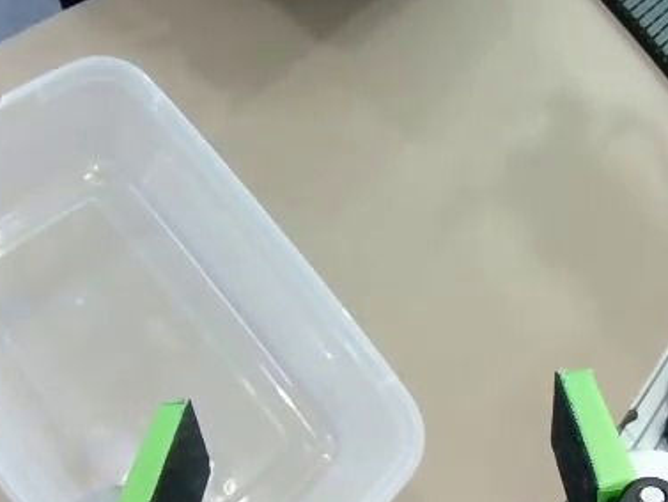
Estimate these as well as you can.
How far into the scene is the surface at (323, 424), counting from the camera?
around 46.1 cm
How far into the scene is the rack near (642, 0), counting from the camera?
around 77.5 cm
How far into the scene is the box near (64, 300), counting from the camera?
around 42.8 cm
How far into the scene is the surface at (176, 295), counting from the camera?
around 45.7 cm
